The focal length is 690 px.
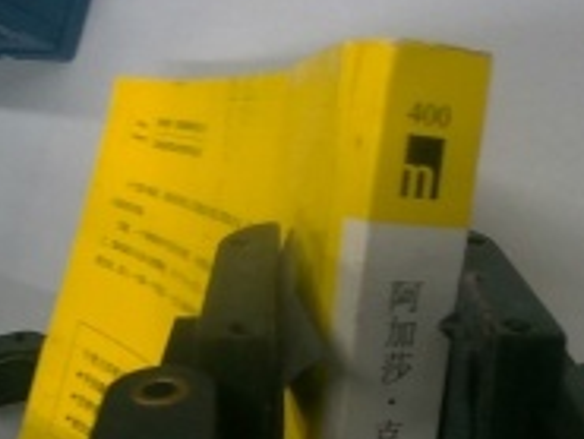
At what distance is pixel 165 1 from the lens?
0.225 meters

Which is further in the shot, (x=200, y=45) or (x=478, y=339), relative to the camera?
(x=200, y=45)

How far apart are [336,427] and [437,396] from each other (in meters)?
0.013

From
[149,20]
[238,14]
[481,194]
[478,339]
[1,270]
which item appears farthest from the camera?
[1,270]

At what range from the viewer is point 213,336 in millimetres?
73

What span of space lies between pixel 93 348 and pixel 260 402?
0.123 metres

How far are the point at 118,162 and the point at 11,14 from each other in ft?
0.245

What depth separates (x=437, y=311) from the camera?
81 millimetres

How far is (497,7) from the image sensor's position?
0.158m

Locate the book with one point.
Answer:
(254, 140)

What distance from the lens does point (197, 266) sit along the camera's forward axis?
160mm

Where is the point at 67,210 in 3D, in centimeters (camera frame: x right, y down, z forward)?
(-7.7, -0.3, 23.4)

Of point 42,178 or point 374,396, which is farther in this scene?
point 42,178

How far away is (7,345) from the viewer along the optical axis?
0.673 feet

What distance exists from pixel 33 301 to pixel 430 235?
0.190 m

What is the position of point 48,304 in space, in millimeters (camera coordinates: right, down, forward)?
(-82, 29, 230)

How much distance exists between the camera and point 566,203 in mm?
141

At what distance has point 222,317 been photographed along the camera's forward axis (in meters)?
0.078
